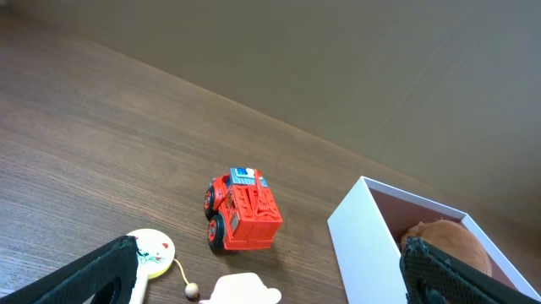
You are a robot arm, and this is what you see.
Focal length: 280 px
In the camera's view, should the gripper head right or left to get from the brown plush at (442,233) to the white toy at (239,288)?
left

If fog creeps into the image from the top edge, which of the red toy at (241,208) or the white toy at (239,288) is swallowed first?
the red toy

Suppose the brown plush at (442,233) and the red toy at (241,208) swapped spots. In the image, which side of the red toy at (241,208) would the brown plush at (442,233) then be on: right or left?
left

